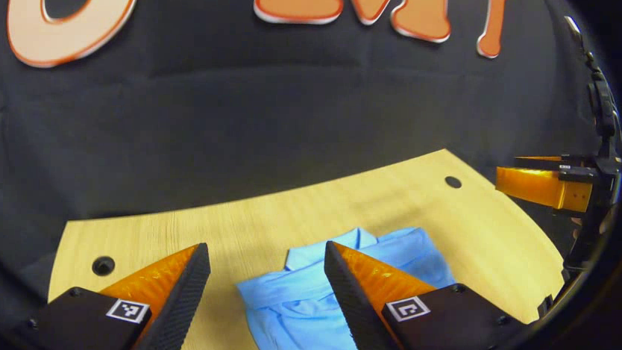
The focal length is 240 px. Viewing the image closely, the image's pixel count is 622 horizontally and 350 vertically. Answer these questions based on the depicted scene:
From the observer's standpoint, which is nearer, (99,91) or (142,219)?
(99,91)

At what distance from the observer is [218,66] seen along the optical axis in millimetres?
264

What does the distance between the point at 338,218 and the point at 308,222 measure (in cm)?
6.5

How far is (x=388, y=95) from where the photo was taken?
1.346 feet

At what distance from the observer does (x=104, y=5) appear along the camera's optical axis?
130mm

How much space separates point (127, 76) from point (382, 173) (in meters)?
0.60

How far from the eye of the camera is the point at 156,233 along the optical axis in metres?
0.40

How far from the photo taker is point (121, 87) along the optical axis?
8.90 inches

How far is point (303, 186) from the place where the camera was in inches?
20.86

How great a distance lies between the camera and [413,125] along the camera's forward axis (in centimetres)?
50.0

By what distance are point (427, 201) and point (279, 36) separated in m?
0.51

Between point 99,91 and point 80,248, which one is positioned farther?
point 80,248

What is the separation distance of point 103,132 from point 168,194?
188 mm

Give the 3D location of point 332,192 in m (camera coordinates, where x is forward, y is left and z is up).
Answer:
(0.547, -0.050, -0.047)

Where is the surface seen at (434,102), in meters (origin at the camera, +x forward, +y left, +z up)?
(0.468, -0.289, 0.173)

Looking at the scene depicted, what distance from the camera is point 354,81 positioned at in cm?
36.1

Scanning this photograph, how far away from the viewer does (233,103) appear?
313 mm

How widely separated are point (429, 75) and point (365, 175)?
31.9 cm

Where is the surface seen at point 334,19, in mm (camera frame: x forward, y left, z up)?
(269, -46, 243)

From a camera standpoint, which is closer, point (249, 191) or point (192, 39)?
point (192, 39)

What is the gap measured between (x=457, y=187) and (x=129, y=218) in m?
0.83
